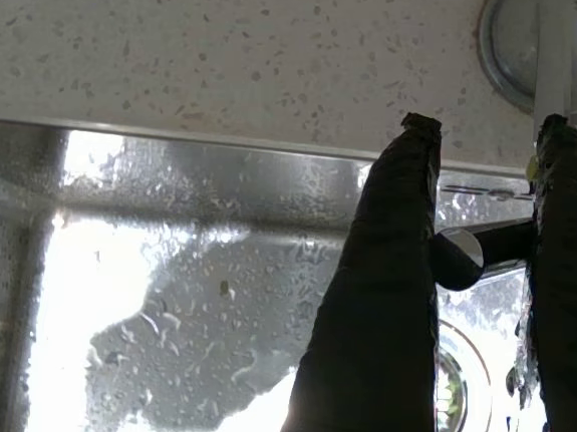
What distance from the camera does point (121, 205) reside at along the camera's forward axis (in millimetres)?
415

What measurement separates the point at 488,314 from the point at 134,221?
0.23m

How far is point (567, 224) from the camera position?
9.9cm

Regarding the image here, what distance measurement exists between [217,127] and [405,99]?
66 mm

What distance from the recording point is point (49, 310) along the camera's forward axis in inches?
16.58

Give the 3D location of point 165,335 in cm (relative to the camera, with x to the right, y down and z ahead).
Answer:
(-7.2, 7.4, 42.5)

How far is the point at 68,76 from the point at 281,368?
0.817 ft

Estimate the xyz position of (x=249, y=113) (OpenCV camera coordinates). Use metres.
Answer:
(-0.012, -0.035, 0.232)

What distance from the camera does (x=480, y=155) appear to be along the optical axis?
22.8 centimetres

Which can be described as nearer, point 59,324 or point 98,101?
point 98,101

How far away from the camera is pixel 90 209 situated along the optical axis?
41.9 centimetres

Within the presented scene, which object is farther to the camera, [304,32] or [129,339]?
[129,339]

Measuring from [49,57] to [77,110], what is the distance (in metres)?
0.02

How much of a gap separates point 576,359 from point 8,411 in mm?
393

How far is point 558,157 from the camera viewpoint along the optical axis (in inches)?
4.61

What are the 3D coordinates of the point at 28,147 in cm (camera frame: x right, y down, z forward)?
(-9.6, -2.6, 27.1)

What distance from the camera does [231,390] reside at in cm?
42.4

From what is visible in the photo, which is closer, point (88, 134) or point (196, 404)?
point (88, 134)

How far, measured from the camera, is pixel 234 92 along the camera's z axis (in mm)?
233

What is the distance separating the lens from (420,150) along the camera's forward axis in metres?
0.12
